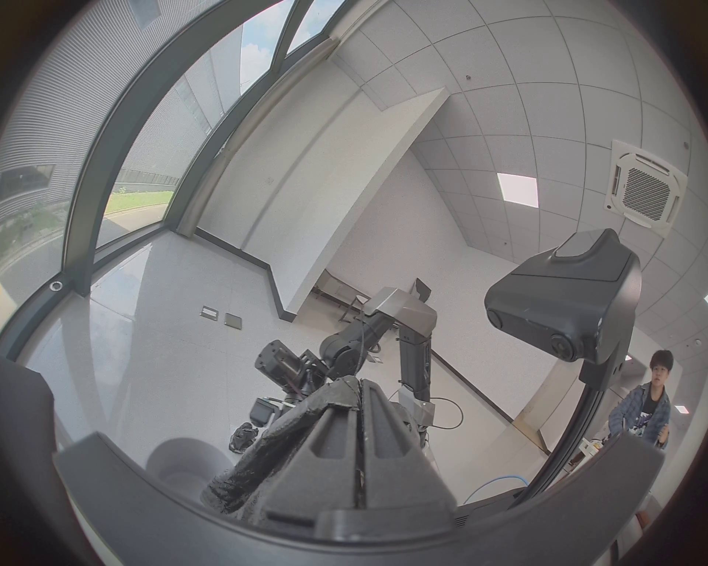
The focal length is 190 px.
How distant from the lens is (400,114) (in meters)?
1.723

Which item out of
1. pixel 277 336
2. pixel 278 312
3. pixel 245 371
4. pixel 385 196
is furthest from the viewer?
pixel 385 196

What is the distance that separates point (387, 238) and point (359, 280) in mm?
883

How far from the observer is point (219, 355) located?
816mm

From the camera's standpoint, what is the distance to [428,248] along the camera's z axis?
382.6cm

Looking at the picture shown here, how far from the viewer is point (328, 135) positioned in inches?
84.27

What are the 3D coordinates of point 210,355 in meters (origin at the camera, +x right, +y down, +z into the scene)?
(-0.713, 0.356, 0.772)

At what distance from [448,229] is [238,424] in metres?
4.607

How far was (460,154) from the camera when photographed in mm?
2197

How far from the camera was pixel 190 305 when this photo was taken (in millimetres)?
954

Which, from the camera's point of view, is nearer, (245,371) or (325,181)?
(245,371)

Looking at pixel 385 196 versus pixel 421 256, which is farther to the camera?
pixel 421 256

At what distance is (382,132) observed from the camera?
178.7 centimetres

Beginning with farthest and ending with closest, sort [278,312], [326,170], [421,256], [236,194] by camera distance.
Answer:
[421,256] > [326,170] > [236,194] > [278,312]

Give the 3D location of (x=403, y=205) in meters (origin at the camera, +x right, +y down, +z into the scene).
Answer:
(0.871, -1.401, 3.170)

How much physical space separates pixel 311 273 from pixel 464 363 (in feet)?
12.283

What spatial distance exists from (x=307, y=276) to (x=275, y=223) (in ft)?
4.057

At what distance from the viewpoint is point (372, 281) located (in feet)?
11.209

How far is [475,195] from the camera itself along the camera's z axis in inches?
107.98

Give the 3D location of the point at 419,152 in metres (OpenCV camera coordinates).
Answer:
(1.117, -2.233, 2.739)

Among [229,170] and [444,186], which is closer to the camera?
[229,170]

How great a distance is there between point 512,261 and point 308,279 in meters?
4.446

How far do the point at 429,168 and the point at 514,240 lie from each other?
2.118 meters
